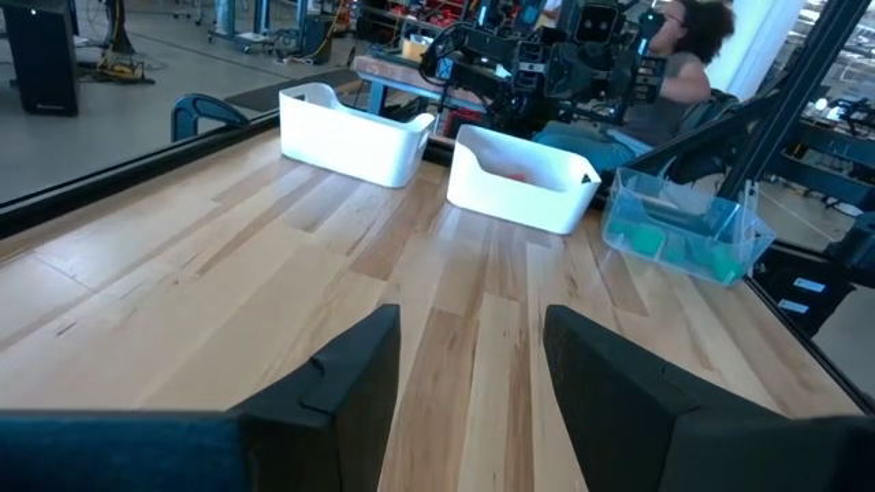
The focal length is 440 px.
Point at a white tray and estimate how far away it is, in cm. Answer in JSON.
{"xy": [544, 202], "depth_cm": 55.7}
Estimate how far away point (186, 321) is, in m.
0.301
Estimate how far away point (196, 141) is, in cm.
54.2
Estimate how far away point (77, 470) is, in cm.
3.6
